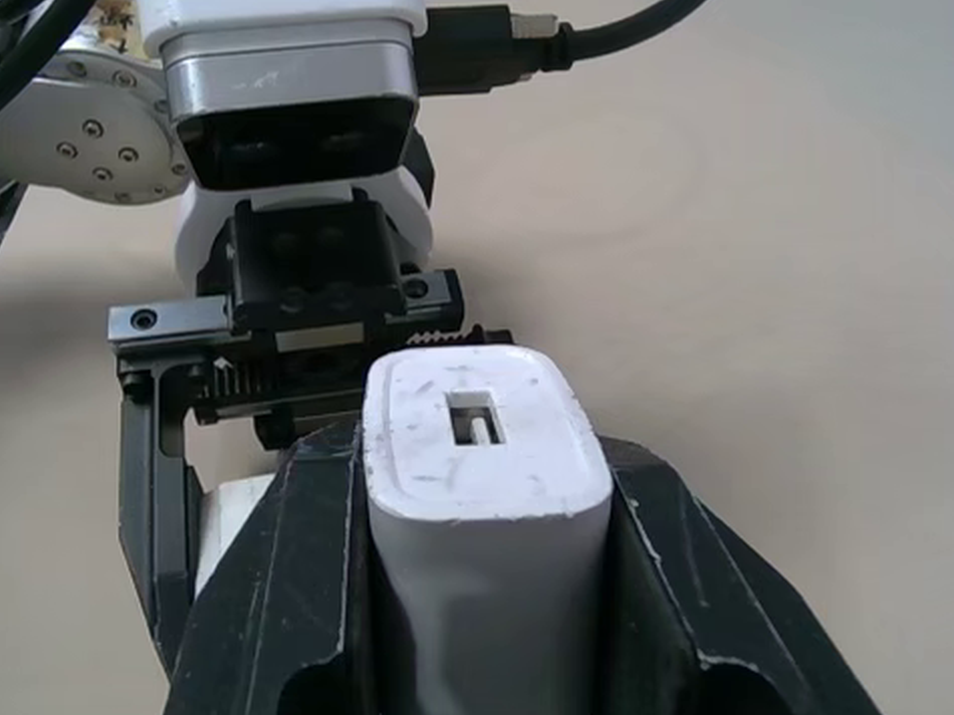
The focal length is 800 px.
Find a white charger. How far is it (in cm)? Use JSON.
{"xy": [487, 477], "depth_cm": 7.0}
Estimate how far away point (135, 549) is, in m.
0.14
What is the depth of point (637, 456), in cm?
7.9
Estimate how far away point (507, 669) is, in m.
0.07
